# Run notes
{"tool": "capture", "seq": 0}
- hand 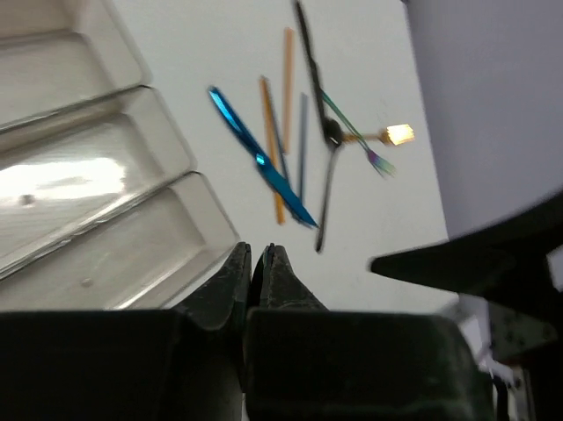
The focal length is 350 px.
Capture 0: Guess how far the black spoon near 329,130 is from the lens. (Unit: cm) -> ~51.6 cm
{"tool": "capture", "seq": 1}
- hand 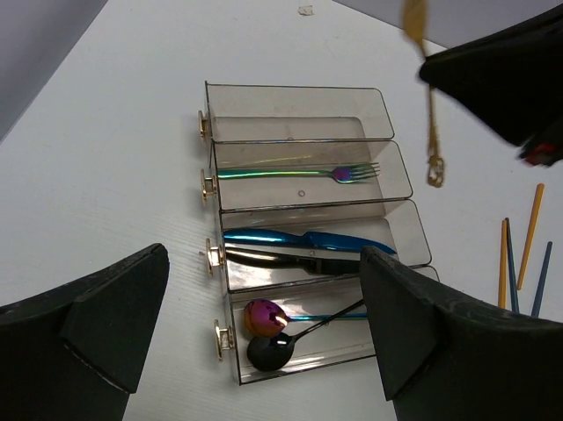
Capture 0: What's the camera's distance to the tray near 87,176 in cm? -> ~29.5 cm
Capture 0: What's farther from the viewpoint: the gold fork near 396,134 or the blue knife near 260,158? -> the gold fork
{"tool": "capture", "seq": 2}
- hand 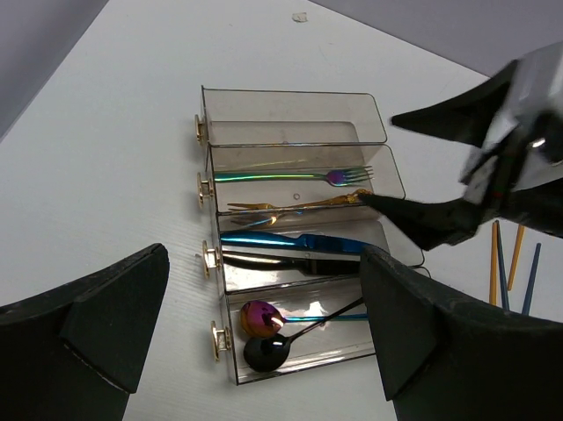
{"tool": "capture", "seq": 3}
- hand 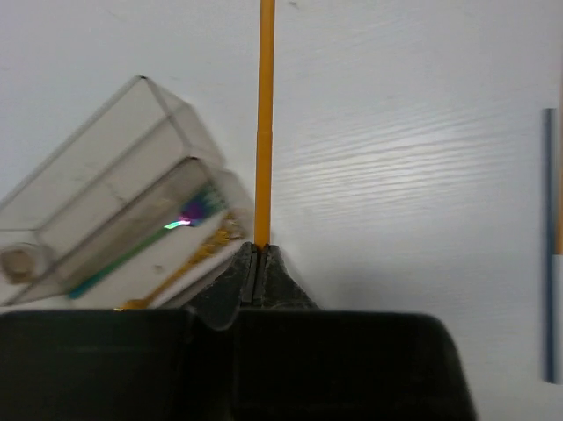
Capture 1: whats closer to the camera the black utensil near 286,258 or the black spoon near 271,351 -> the black spoon
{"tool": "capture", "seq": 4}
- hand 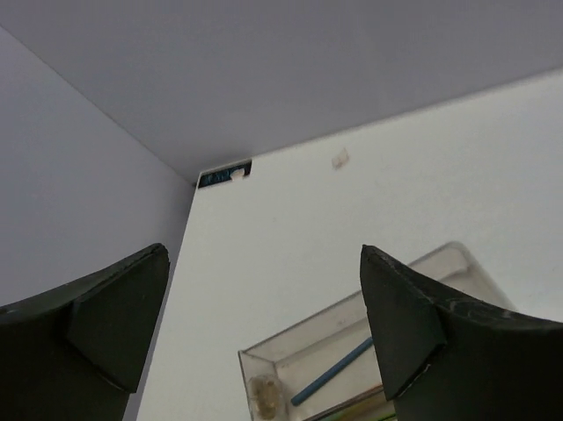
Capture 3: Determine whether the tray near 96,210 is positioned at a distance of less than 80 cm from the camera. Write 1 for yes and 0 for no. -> 1
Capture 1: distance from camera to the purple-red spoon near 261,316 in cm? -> ~34.5 cm
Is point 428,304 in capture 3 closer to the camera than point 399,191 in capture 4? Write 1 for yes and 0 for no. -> 1
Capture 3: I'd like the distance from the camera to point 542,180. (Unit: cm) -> ~23.7 cm
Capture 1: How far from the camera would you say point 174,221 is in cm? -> ~39.2 cm
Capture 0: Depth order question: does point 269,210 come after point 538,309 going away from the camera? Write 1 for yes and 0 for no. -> 1
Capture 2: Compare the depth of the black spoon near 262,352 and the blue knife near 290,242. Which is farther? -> the blue knife
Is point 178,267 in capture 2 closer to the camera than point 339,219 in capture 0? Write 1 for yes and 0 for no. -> 1
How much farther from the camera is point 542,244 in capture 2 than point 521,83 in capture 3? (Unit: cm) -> 26.7 cm
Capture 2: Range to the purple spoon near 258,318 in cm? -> ~34.9 cm
